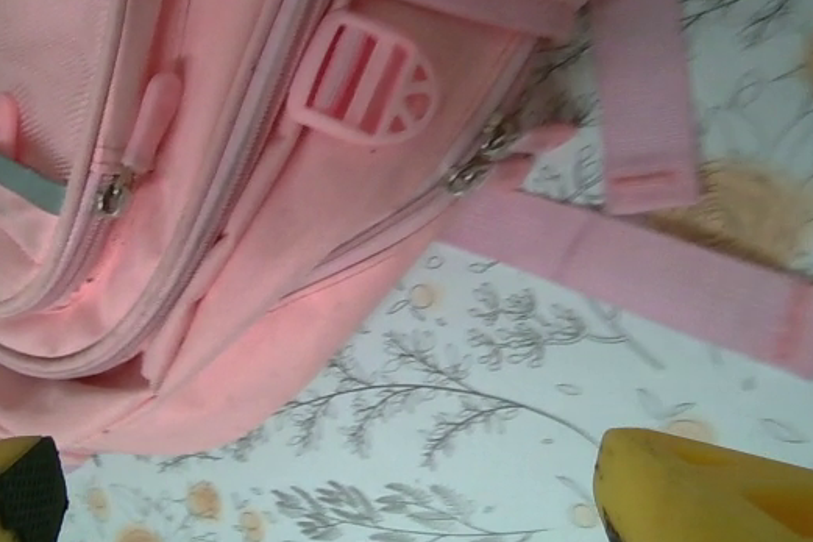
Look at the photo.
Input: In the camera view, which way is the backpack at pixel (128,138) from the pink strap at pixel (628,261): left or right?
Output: Left
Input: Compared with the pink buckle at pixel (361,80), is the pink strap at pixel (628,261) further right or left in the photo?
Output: Right
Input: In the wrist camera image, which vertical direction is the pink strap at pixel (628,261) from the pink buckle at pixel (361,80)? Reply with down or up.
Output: Down
